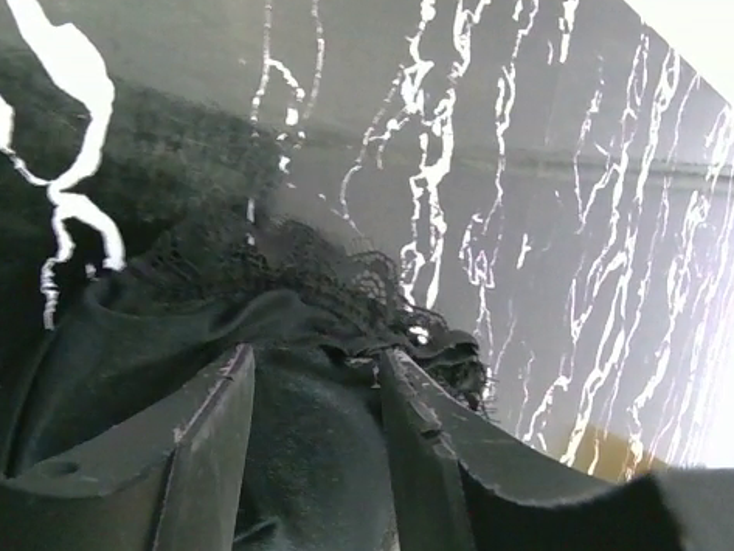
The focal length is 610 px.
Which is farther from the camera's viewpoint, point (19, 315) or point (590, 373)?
point (590, 373)

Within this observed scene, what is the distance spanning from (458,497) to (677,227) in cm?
42.7

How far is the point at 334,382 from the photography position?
0.16 m

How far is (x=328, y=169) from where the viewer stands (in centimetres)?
19.1

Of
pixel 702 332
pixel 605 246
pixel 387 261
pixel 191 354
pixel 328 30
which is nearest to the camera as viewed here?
pixel 191 354

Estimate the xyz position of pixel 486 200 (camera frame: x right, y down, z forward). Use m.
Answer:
(0.050, -0.031, 0.259)

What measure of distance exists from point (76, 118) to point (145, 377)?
0.06 metres

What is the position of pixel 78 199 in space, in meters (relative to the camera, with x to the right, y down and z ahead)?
(-0.067, -0.018, 0.136)

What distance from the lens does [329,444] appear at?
153 millimetres

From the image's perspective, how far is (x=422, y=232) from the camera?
23.2 cm

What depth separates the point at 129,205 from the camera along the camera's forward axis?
0.477ft

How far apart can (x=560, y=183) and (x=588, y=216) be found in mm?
40

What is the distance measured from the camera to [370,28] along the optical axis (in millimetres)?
191

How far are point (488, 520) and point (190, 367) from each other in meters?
0.10

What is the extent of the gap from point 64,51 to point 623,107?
29.4cm

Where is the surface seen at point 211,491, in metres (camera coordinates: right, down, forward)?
(-0.028, 0.039, 0.106)

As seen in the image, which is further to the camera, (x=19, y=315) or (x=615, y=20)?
(x=615, y=20)

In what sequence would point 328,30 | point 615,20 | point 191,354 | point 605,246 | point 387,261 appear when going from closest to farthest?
point 191,354
point 328,30
point 387,261
point 615,20
point 605,246

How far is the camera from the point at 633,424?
46.6 cm

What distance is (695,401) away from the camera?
0.58 meters

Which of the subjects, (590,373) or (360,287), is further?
(590,373)

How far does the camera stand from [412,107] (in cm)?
21.4

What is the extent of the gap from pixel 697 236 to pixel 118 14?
1.519 feet
